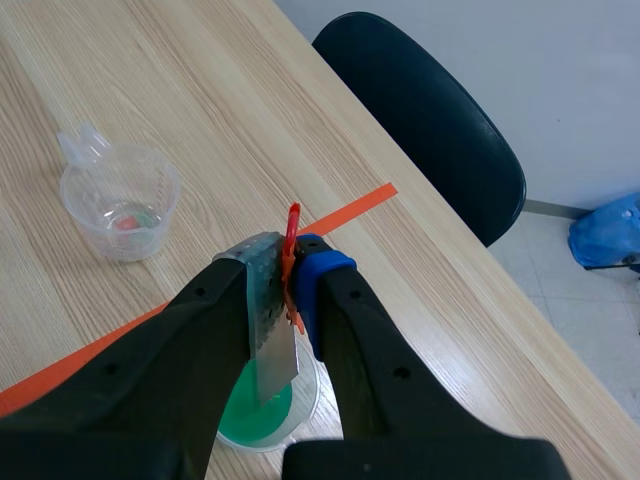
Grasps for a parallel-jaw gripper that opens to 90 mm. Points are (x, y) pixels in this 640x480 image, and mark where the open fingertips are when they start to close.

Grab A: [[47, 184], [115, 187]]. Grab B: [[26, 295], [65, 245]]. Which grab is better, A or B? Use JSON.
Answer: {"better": "A", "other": "misses"}

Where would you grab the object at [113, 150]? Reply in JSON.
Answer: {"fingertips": [[142, 202], [200, 207]]}

